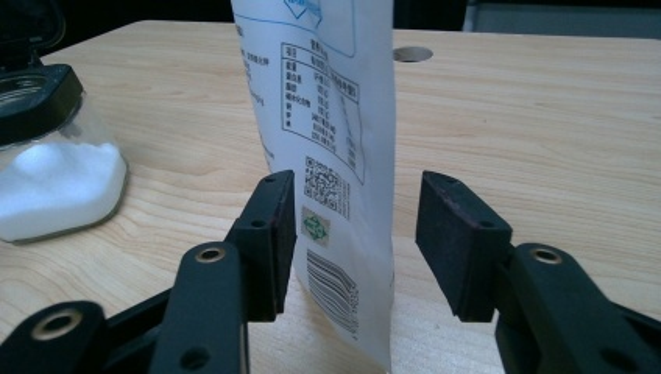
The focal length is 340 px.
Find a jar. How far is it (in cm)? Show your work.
Position in the image: (63, 164)
Opposite edges: (63, 64), (63, 232)
Size in pixels = 232 - 64 = 168 px
True size ≈ 10.3 cm
Distance from the camera = focal length · true size / size in pixels = 340 · 10.3 / 168 = 20.8 cm
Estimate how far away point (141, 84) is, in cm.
39.4
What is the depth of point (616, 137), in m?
0.234
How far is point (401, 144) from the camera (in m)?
0.253
